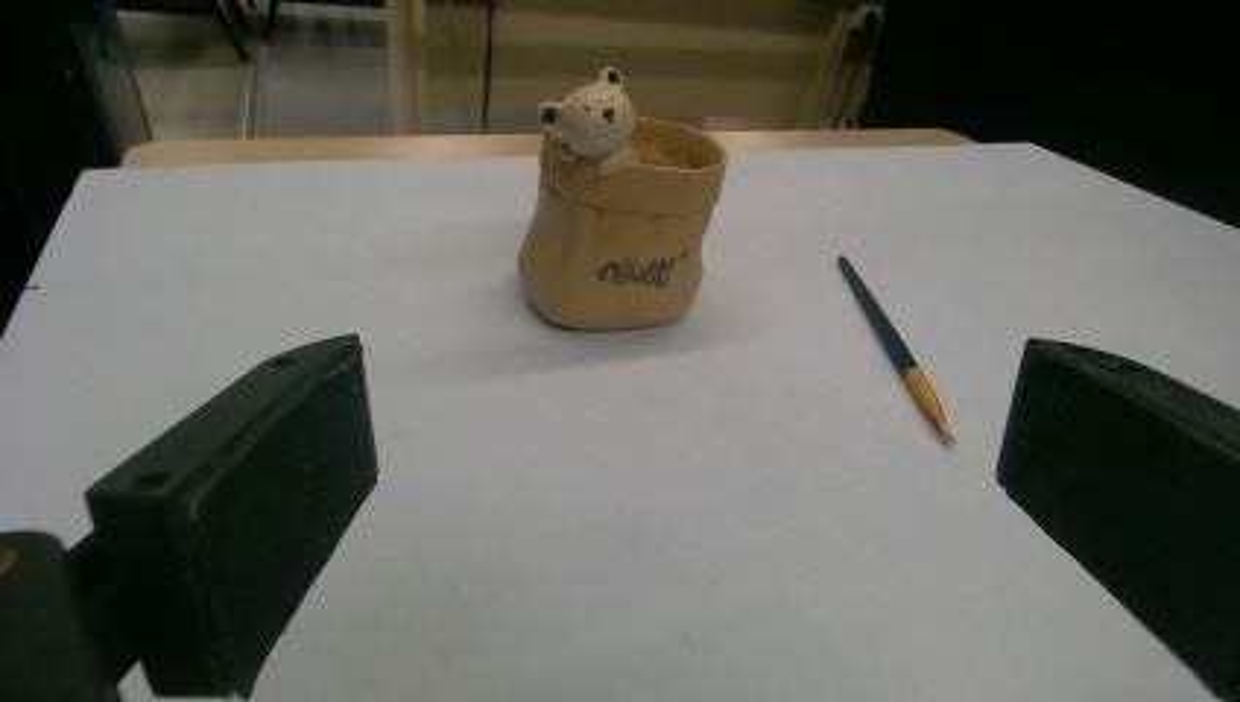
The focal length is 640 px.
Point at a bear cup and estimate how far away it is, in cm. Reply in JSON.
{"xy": [609, 258], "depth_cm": 25.8}
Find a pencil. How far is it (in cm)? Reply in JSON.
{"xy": [893, 343], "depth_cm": 30.2}
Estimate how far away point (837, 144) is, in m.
0.626
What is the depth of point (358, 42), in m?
3.315
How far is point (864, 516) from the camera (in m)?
0.220
